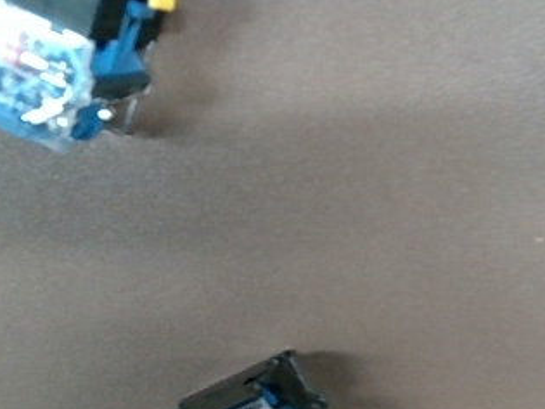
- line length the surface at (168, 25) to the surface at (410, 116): 5.7 cm
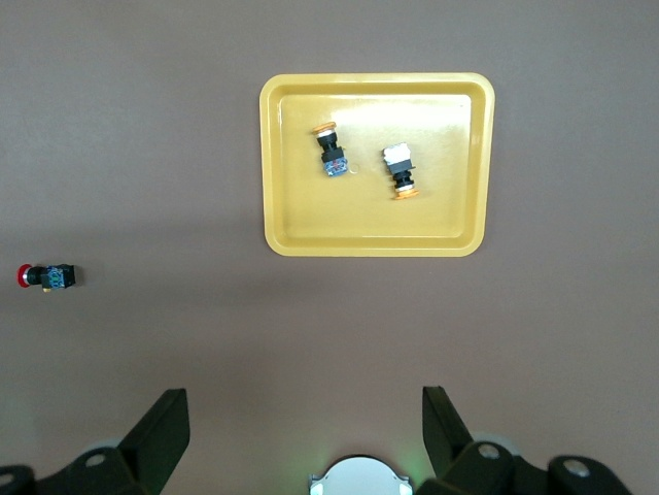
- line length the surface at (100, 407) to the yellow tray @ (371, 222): 60.1 cm
